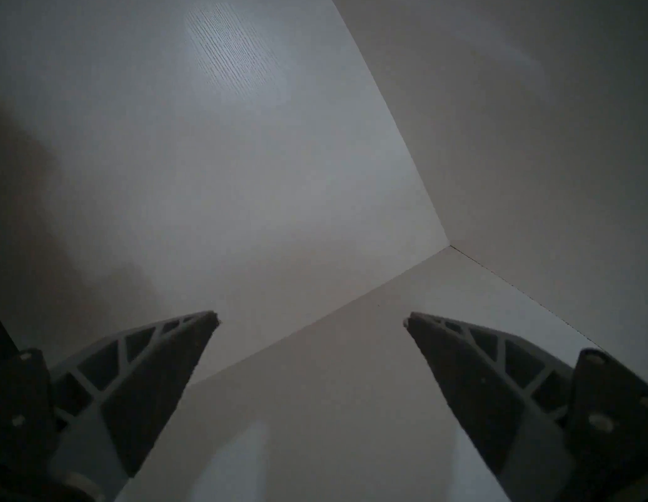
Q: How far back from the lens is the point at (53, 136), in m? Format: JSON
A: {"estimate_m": 0.379}
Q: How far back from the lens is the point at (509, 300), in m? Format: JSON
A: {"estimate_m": 0.359}
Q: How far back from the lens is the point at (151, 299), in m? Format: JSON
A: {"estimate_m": 0.489}
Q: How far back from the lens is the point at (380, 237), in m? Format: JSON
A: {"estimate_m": 0.500}
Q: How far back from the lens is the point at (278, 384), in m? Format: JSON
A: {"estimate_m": 0.448}
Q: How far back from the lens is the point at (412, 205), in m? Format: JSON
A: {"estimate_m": 0.487}
